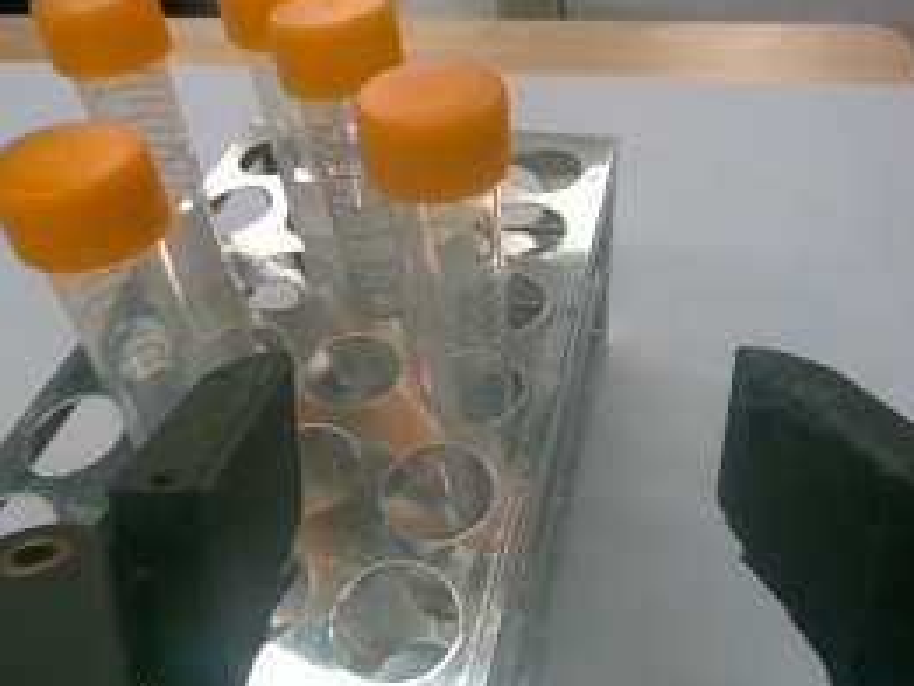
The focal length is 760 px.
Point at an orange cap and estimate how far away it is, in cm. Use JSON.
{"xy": [75, 194], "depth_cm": 9.2}
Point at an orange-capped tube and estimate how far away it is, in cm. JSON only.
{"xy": [428, 106], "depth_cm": 9.7}
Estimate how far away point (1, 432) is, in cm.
24.6
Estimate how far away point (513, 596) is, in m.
0.12
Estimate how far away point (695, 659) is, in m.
0.18
